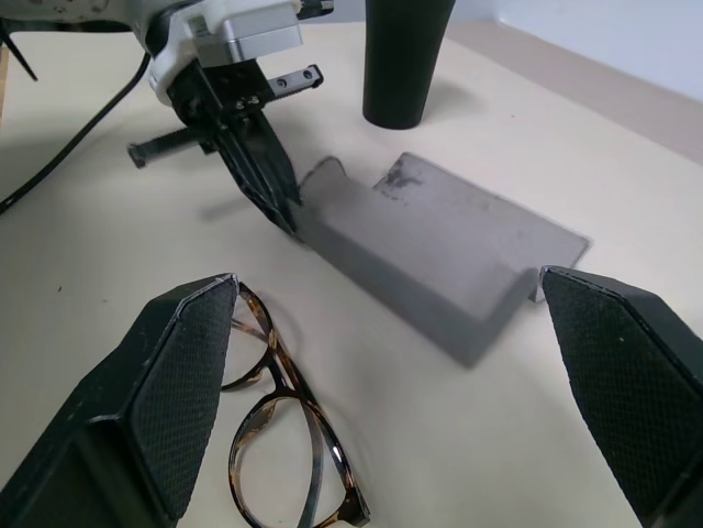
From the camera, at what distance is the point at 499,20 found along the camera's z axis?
75.0 centimetres

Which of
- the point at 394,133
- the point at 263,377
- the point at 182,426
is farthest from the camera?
the point at 394,133

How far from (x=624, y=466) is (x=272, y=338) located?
154mm

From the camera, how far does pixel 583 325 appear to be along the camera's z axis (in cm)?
8.3

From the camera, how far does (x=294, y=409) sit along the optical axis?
19.7cm

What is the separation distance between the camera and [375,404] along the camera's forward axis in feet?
0.659

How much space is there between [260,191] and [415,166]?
15.5cm

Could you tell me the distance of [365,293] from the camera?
0.252 metres

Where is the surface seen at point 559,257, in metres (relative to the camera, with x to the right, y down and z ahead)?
(0.141, -0.003, 0.287)

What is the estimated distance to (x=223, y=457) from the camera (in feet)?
0.588

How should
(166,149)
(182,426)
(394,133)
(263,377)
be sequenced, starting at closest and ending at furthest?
(182,426), (263,377), (166,149), (394,133)

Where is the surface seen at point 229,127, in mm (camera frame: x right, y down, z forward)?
(-66, -76, 243)

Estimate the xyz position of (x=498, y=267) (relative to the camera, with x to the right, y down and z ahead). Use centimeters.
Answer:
(9.6, 0.4, 27.5)

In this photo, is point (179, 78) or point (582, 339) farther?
point (179, 78)

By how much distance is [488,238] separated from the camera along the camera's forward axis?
297 millimetres

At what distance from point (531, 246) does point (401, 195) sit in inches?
3.89

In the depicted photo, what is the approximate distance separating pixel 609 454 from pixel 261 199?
0.724 feet

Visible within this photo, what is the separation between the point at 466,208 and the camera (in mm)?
322

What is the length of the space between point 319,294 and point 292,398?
0.067m

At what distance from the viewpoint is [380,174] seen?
0.351m

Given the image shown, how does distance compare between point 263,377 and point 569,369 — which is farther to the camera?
point 263,377

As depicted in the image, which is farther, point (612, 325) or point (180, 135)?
point (180, 135)

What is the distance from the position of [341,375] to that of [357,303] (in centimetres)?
4.8
